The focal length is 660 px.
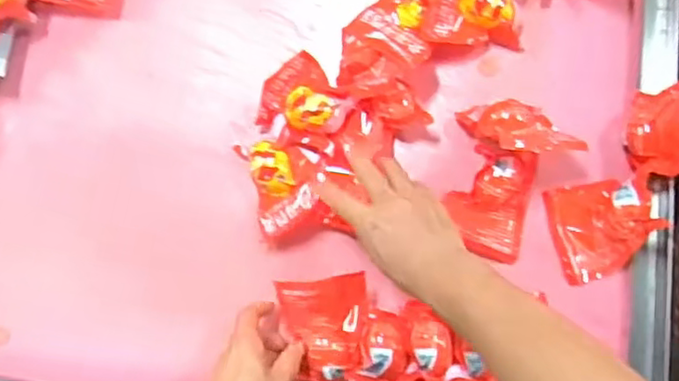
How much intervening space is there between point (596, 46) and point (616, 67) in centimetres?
3.0

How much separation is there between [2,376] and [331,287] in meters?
0.367

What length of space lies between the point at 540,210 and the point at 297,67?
295 millimetres

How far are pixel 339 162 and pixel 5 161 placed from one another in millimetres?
378

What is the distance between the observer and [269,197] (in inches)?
27.00

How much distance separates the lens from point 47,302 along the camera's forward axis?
753 mm

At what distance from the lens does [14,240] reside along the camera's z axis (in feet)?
2.510

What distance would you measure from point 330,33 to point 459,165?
20.7 centimetres

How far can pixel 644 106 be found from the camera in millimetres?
639

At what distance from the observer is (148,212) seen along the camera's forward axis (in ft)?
2.493

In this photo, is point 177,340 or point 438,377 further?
point 177,340

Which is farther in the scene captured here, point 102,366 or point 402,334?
point 102,366

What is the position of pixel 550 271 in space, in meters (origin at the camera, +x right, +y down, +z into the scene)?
(0.215, 0.083, 0.659)

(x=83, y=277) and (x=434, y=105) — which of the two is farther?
(x=83, y=277)

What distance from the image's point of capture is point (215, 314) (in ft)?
2.369

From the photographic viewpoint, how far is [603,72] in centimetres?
67.1

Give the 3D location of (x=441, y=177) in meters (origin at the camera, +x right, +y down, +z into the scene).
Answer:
(0.106, -0.013, 0.680)

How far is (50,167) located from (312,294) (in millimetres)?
346

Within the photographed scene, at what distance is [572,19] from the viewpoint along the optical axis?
686 millimetres

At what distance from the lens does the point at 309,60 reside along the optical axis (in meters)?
0.701

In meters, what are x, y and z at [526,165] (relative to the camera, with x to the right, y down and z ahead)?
(0.188, -0.025, 0.649)
